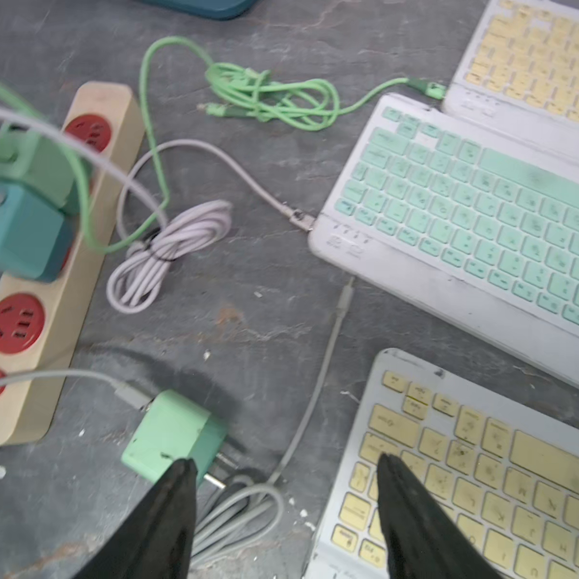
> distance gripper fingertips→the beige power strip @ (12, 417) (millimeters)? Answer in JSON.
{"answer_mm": 193}
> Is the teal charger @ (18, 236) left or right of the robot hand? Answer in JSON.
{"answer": "left"}
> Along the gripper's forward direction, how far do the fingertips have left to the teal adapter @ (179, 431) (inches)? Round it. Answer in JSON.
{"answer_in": 3}
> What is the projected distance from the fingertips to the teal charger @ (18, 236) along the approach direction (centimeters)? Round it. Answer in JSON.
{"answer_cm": 11}
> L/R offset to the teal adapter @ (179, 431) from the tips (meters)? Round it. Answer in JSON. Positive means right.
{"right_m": -0.06}
